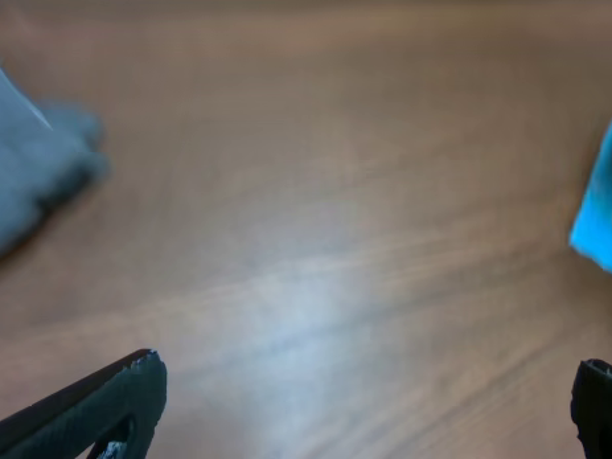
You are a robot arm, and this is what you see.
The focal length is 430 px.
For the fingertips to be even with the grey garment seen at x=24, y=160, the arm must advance 268 millimeters.
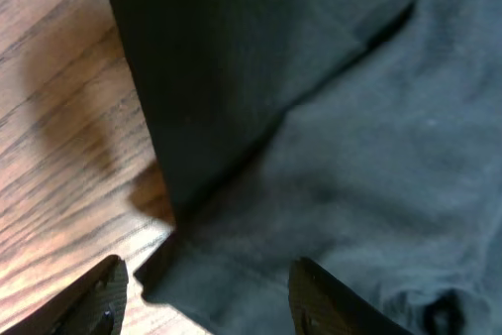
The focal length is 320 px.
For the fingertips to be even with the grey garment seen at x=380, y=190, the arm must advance 43 millimeters.
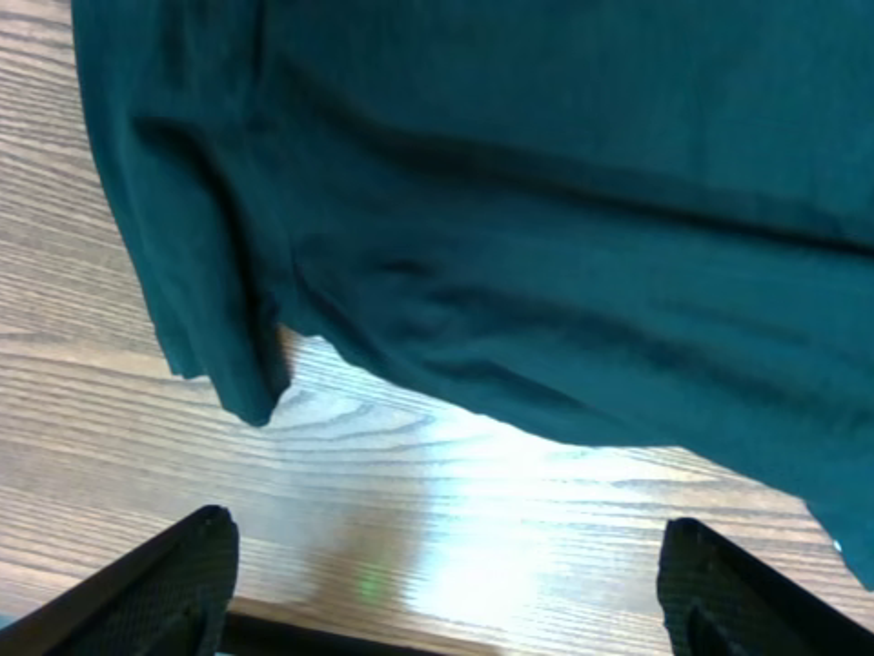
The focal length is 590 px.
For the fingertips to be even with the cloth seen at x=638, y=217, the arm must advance 153 millimeters.
